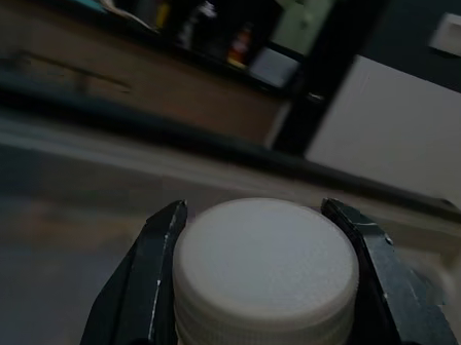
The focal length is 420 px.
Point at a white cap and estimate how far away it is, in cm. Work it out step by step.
Pixel: (266, 270)
Opposite edges: (174, 281), (353, 304)
Size in the image = sqrt((353 - 174)**2 + (304 - 281)**2) = 180 px
Actual size ~ 3.2 cm
Depth = focal length * actual size / size in the image = 420 * 3.2 / 180 = 7.5 cm
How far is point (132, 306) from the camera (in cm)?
6.9
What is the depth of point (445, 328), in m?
0.07
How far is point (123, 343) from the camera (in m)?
0.07
